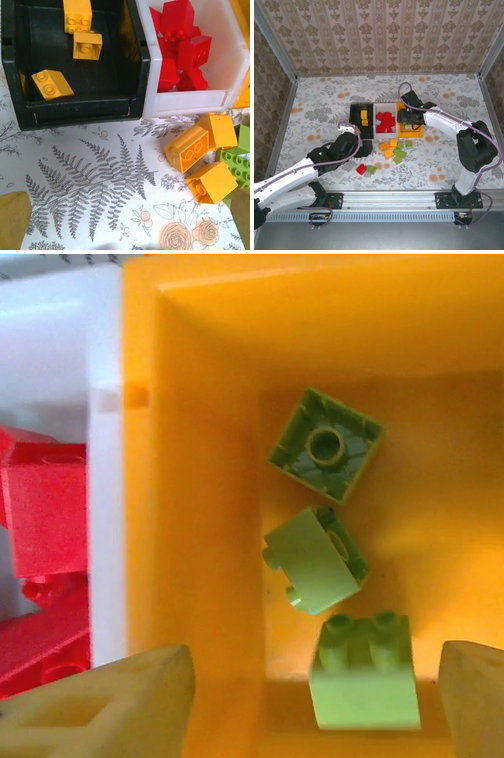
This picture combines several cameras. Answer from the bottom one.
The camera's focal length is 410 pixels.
Query: What would it take, sideways and vertically, for the arm to point at the orange-yellow bin at column 172, row 516 (m)?
Result: Left: 0.036 m; up: 0.026 m
Query: Give me the depth of the orange-yellow bin at column 172, row 516. I need it in m.
Result: Around 0.102 m
